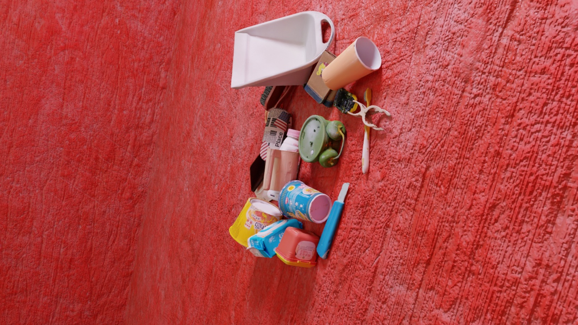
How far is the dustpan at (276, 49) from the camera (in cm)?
110.4
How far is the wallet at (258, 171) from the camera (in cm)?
125.9
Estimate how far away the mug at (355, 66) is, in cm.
91.7
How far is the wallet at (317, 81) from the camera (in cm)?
102.1
